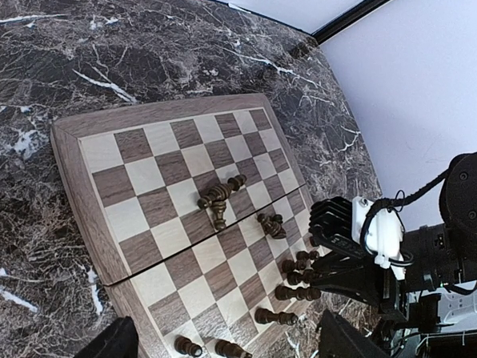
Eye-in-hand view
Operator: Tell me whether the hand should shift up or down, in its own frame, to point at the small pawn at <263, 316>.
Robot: down
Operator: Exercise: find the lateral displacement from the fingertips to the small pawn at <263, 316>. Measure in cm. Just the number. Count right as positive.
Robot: 4.0
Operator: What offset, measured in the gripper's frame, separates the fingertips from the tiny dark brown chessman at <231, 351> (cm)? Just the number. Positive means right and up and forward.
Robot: [0.6, -13.1, 7.3]
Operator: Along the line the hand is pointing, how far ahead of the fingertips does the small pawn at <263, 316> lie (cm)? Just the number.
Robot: 12.0
